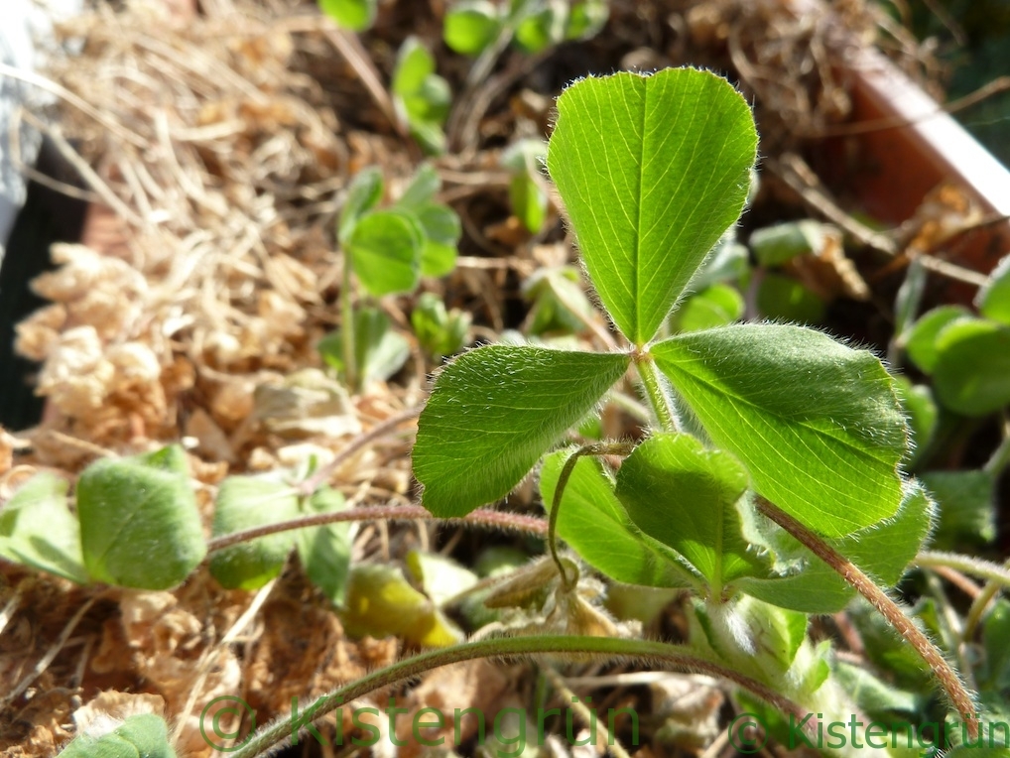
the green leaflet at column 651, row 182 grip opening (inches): 0.5
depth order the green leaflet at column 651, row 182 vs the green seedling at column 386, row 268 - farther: green seedling
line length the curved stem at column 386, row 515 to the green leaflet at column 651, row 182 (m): 0.033
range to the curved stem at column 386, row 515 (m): 0.092
